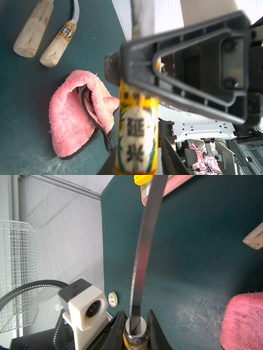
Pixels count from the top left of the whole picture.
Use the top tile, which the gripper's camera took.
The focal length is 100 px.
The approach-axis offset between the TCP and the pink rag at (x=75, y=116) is 80 mm.
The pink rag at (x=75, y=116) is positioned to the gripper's left.
